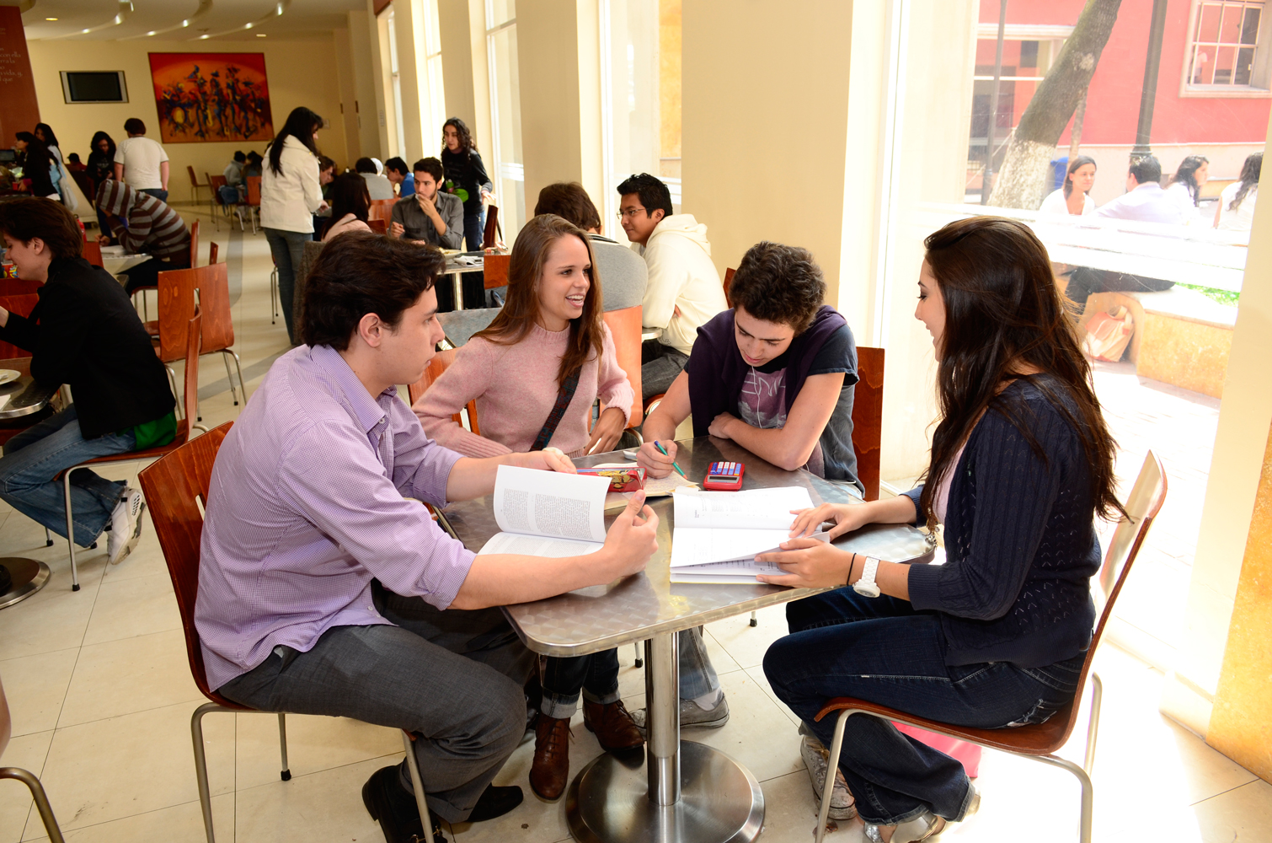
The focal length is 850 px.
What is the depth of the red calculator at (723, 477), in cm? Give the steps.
Endpoints: (705, 476), (743, 476)
Real span ≈ 7.8 cm
Span in pixels = 743 - 705 = 38 px
Depth = focal length × real span / span in pixels = 850 × 7.8 / 38 = 174.5 cm
